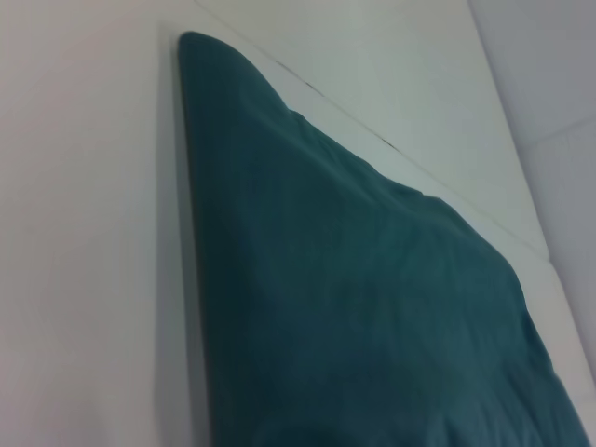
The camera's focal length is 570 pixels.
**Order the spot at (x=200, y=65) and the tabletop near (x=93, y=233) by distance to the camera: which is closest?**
the tabletop near (x=93, y=233)

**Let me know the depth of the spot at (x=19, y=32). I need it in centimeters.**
22.2 centimeters

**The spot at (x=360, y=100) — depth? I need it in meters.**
0.473 meters

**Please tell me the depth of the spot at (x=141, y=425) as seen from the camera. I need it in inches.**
7.9 inches

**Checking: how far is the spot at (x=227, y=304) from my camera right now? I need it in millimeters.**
244 millimeters

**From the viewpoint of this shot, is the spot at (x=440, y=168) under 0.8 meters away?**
yes

